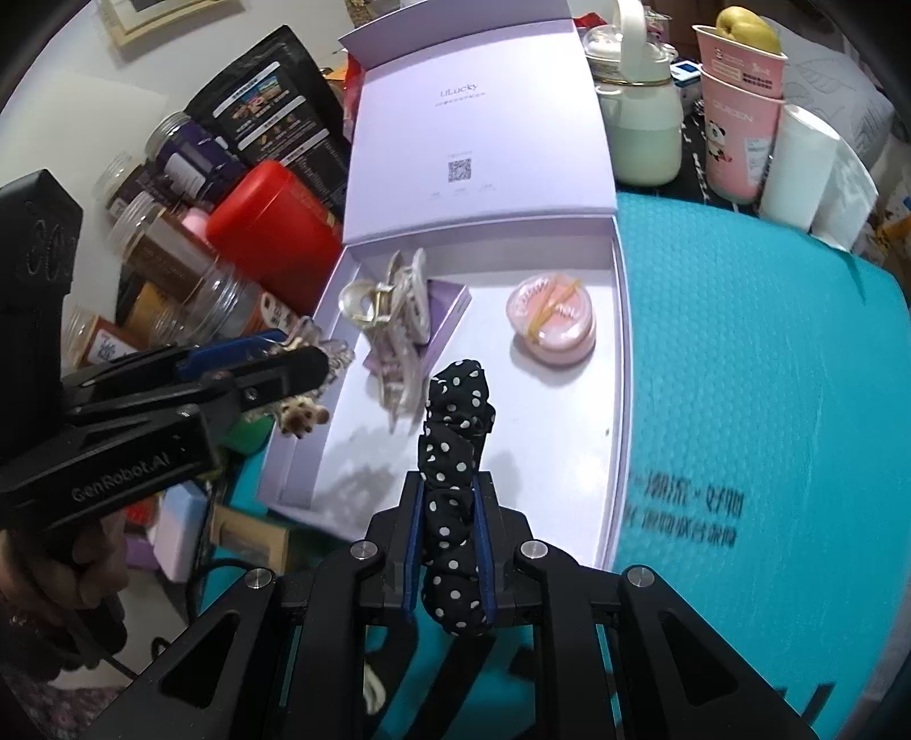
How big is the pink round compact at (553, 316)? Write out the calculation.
Real span ≈ 6.1 cm
Edge pixels: (534, 277), (576, 362)
Span in the image = √((576 - 534)² + (362 - 277)²) = 95 px
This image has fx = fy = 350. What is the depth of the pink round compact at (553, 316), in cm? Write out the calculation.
Distance = focal length · real span / span in the image = 350 · 6.1 / 95 = 22.5 cm
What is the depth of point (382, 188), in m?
0.26
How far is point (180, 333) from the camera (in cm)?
27.3
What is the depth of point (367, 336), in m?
0.23
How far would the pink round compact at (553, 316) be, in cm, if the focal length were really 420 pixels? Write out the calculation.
Distance = focal length · real span / span in the image = 420 · 6.1 / 95 = 27.0 cm
